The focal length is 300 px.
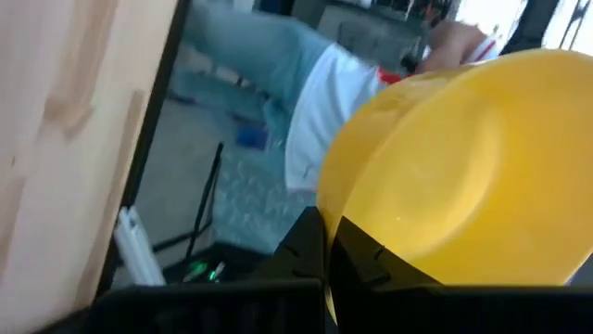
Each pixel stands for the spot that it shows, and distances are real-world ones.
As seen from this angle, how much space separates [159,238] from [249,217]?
25.16 inches

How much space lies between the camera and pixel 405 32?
1509mm

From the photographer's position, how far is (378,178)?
0.133 m

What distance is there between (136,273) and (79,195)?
0.350ft

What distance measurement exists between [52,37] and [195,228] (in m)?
2.197

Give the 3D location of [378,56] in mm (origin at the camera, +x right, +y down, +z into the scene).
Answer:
(424, -606, 1596)

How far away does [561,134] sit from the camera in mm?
119

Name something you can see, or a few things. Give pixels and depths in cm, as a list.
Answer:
- bowl (445, 176): 14.4 cm

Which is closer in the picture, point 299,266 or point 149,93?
point 299,266

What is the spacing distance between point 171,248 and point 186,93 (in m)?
1.506

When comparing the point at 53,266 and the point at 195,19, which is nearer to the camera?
the point at 53,266

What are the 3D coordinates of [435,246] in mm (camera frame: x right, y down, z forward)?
(70, 39, 153)

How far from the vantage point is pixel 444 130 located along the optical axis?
0.428 ft

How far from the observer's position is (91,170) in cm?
27.7

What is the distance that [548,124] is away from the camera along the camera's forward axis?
0.120m

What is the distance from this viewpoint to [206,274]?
0.542 m

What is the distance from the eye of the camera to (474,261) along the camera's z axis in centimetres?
14.5

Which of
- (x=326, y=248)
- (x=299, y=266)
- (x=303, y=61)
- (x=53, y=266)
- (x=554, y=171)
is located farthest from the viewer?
(x=303, y=61)
